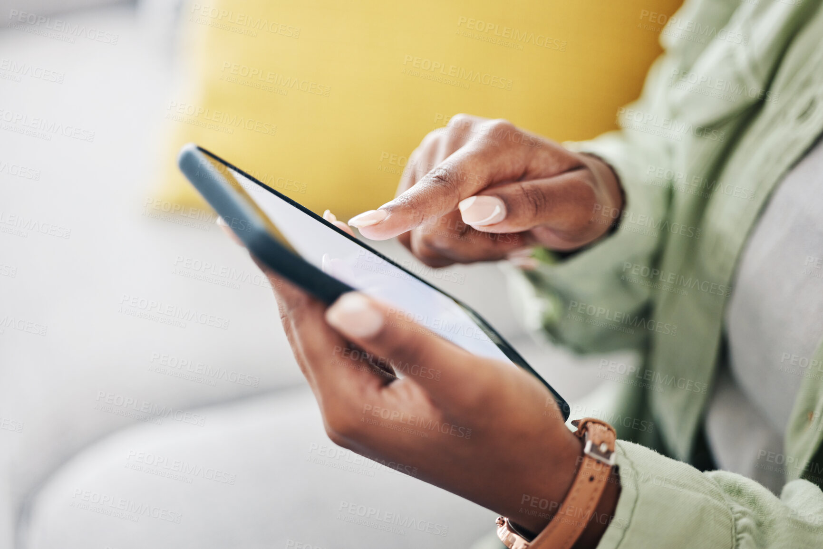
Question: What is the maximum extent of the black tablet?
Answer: 18.5 centimeters

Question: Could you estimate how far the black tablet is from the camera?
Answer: 25.5 centimeters

